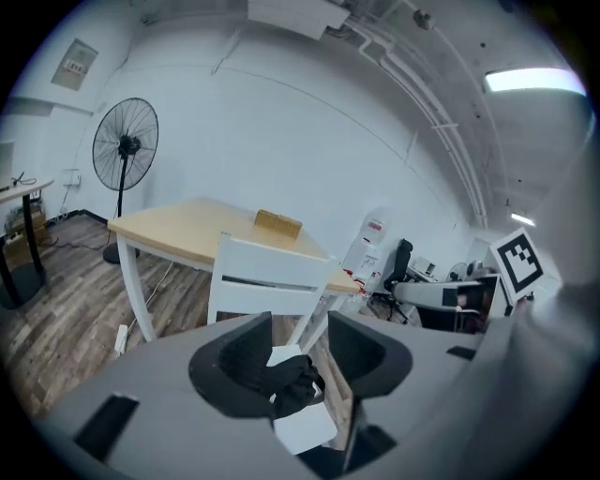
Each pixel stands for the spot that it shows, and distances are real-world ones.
Measured point to point, the point at <319, 192> and the point at <360, 190> are 54 centimeters apart.
From the lens, the point at <248, 142> is about 120 centimeters away.
Relative to the camera, the point at <274, 142> sits at a depth of 125 centimeters.
The range from the camera to the point at <201, 258> is 38 centimeters.
Looking through the camera, the point at <360, 190> is about 159 centimeters away.
The point at <274, 142> and the point at <248, 142> are 25 centimeters apart.
A string stretched from the point at <344, 234> to the point at <400, 307> would measure 156 centimeters.
